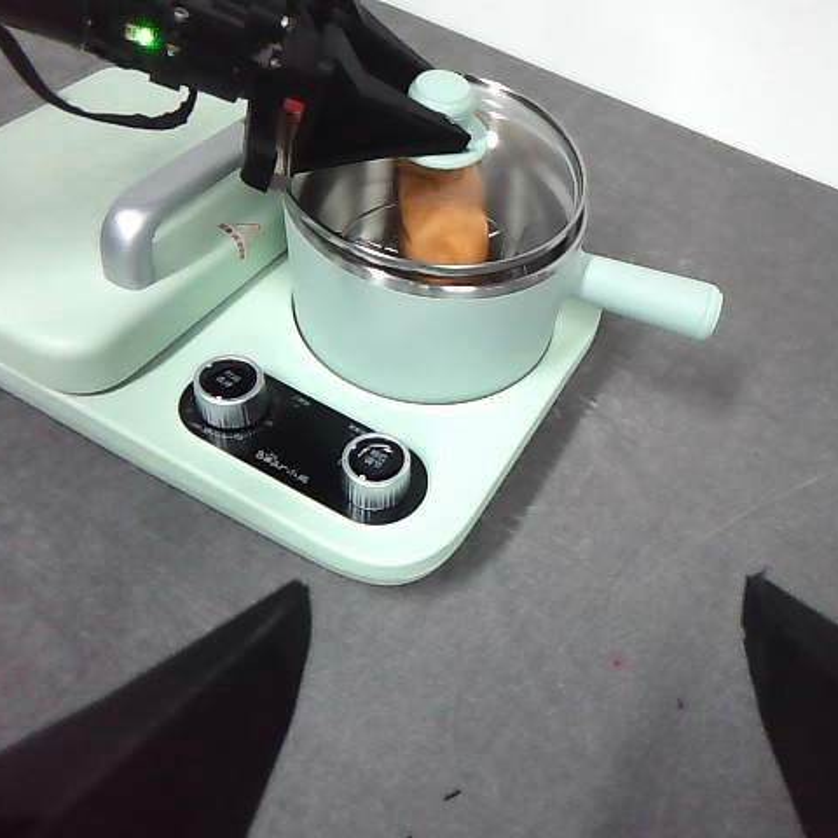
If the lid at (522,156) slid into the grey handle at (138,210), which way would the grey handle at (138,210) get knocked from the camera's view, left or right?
left
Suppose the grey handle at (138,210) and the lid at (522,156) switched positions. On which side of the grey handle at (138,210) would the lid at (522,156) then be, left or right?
left
